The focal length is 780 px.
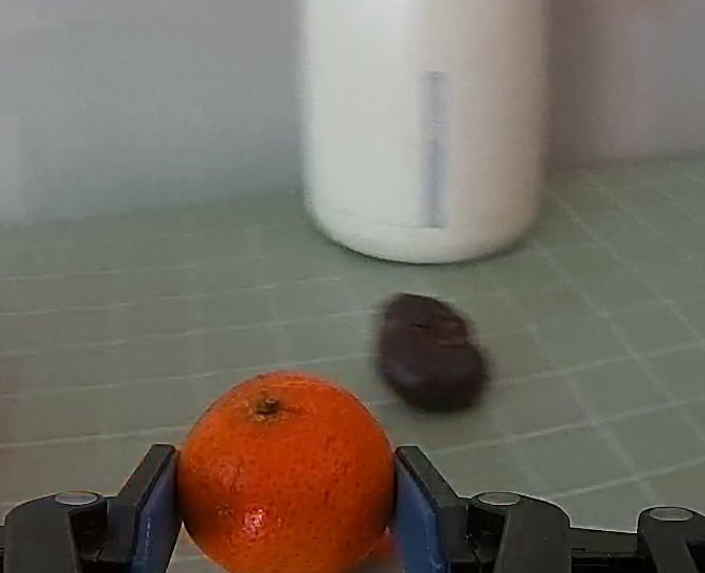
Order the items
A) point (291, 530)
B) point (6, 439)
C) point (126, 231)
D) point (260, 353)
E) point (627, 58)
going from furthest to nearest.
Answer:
point (627, 58) → point (126, 231) → point (260, 353) → point (6, 439) → point (291, 530)

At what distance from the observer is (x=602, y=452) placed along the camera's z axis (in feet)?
0.914

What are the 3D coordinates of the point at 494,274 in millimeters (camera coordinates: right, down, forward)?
(73, -6, 398)

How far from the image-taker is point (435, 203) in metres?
0.384

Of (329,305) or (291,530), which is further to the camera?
(329,305)

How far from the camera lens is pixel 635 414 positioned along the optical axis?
0.973 feet

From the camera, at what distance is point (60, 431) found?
293 mm

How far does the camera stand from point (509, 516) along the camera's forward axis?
0.329 ft

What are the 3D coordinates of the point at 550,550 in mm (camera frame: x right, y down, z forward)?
(24, 32, 90)

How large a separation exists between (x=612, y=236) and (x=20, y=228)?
35.7cm

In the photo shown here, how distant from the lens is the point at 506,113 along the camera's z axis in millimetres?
378

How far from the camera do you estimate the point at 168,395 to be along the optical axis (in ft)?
1.033

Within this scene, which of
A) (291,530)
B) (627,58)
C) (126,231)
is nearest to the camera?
(291,530)

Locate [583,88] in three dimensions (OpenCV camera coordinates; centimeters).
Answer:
(16.2, -13.6, 51.9)

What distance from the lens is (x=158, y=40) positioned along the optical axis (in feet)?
1.482

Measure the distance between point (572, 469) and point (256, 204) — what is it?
0.280 metres

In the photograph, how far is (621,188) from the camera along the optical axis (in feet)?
1.600

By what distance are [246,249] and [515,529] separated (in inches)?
13.62

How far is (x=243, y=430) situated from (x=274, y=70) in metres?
0.380

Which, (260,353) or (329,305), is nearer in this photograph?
(260,353)

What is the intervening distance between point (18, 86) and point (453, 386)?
12.99 inches

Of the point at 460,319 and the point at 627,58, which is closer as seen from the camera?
the point at 460,319

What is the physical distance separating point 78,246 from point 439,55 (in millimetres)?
231
